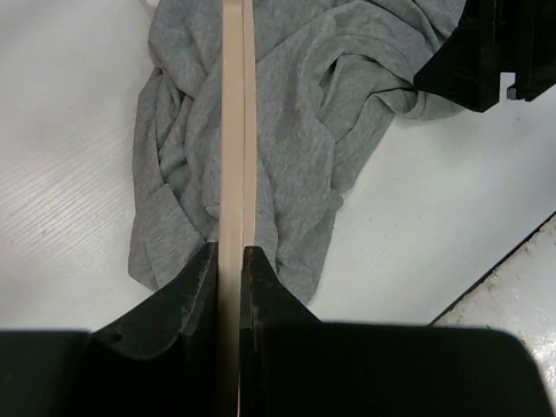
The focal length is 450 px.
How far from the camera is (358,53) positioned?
1.329 ft

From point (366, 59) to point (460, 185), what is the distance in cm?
15.0

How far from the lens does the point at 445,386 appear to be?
0.106 feet

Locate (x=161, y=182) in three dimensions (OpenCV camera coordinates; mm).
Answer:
(-97, -22, 366)

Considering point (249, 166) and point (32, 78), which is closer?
point (249, 166)

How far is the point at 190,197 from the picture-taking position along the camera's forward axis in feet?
1.192

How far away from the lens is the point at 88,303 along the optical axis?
36.2cm

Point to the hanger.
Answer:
(233, 94)

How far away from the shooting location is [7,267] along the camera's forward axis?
35.4cm

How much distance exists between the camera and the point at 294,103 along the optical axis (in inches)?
14.02

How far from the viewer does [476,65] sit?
1.093ft

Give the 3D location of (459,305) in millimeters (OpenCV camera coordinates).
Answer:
(166, 89, 423)

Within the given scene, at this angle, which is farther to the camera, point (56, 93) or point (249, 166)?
point (56, 93)

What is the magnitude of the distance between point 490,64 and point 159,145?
0.257 meters

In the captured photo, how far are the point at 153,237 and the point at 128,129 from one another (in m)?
0.104

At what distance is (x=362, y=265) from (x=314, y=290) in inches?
2.07

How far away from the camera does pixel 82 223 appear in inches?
14.59

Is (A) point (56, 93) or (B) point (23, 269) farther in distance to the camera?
(A) point (56, 93)
